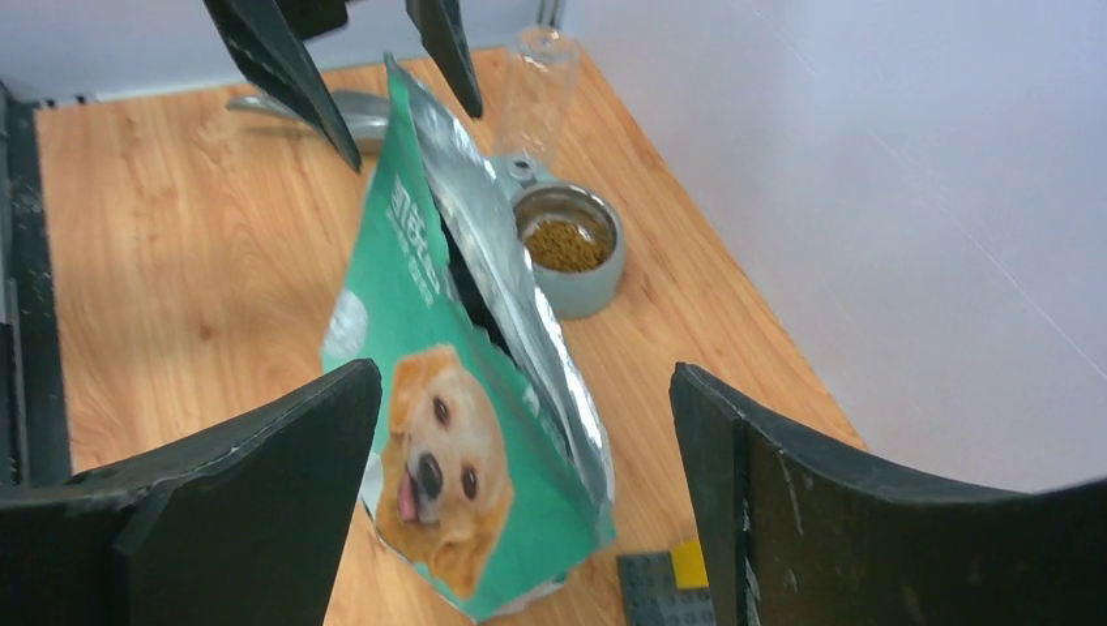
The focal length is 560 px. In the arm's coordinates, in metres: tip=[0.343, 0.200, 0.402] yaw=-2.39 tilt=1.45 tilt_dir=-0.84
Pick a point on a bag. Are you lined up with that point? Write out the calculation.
Bag: at (490, 475)
Where the gripper would land if it went straight down: (482, 481)
Offset right in the picture ≈ 0.003 m
Offset up in the picture ≈ 0.002 m
Picture right, in the arm's axes = (cos(yaw), sin(yaw)) = (cos(-2.39), sin(-2.39)) = (-0.731, -0.683)
Picture up, in the arm's axes = (-sin(yaw), cos(yaw)) = (0.683, -0.731)
Move = offset right × picture right + offset up × picture up = 0.003 × (-0.731, -0.683) + 0.002 × (0.683, -0.731) = (-0.001, -0.004) m
Goal = tip + move = (0.343, 0.200) + (-0.001, -0.004) = (0.342, 0.196) m
Length of the move = √((-0.001)² + (-0.004)²) = 0.004 m
Lined up (within 0.02 m)? 0.004 < 0.02, so yes
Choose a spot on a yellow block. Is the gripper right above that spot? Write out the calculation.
Yellow block: at (689, 570)
Where the gripper would land if it went straight down: (482, 481)
Offset right in the picture ≈ 0.202 m
Offset up in the picture ≈ 0.003 m
Picture right, in the arm's axes = (cos(yaw), sin(yaw)) = (cos(-2.39), sin(-2.39)) = (-0.731, -0.683)
Picture up, in the arm's axes = (-sin(yaw), cos(yaw)) = (0.683, -0.731)
Move = offset right × picture right + offset up × picture up = 0.202 × (-0.731, -0.683) + 0.003 × (0.683, -0.731) = (-0.146, -0.140) m
Goal = tip + move = (0.343, 0.200) + (-0.146, -0.140) = (0.197, 0.060) m
Length of the move = √((-0.146)² + (-0.140)²) = 0.202 m
Lined up (within 0.02 m)? 0.202 ≥ 0.02, so no
